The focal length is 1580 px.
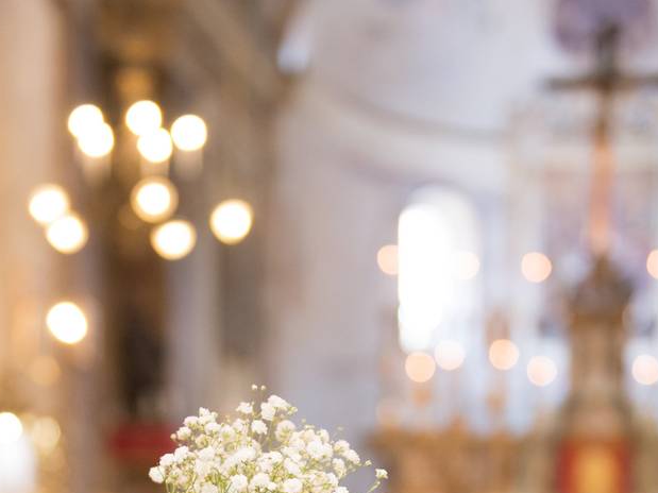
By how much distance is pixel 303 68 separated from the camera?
17425 millimetres

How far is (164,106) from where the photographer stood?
40.8ft

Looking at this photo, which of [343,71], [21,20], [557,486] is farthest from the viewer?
[343,71]

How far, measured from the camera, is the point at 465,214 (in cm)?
2134

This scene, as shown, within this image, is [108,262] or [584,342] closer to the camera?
[108,262]

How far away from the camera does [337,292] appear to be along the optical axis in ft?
66.0

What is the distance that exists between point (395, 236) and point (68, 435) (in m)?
10.5

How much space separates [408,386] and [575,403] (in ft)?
12.4

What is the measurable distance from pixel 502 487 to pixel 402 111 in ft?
17.0

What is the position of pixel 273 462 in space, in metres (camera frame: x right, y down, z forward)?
(-0.10, 0.37, 2.74)

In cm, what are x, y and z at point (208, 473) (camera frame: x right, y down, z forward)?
(-21, 40, 279)

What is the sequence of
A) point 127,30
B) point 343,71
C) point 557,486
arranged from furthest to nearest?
point 343,71 > point 557,486 > point 127,30

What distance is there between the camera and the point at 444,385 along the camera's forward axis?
20165 mm

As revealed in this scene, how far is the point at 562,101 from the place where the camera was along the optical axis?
21.1 m

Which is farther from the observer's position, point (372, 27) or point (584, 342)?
point (372, 27)

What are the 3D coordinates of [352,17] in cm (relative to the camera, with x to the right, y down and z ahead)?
(30, -290, 2003)

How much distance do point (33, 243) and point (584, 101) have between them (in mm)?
12150

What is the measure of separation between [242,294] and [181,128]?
28.5 feet

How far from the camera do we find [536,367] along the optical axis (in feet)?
66.2

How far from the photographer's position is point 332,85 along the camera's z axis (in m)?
20.0

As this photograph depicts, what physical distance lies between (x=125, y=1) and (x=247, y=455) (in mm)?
9930

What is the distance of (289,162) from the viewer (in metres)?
19.4

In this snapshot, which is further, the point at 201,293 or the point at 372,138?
the point at 372,138
